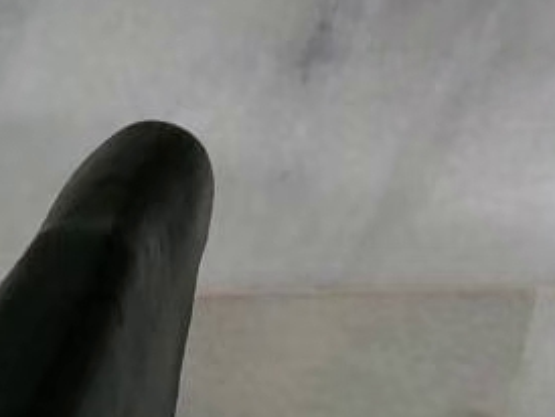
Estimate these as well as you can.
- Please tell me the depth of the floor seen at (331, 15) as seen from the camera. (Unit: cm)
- Maybe 52.9cm.
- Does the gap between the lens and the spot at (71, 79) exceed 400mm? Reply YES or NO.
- YES
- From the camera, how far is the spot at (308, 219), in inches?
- About 22.8in.
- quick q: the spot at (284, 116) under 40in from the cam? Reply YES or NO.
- YES
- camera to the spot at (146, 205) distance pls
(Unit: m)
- I'd estimate 0.084m.
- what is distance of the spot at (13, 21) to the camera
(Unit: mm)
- I'd estimate 557mm.
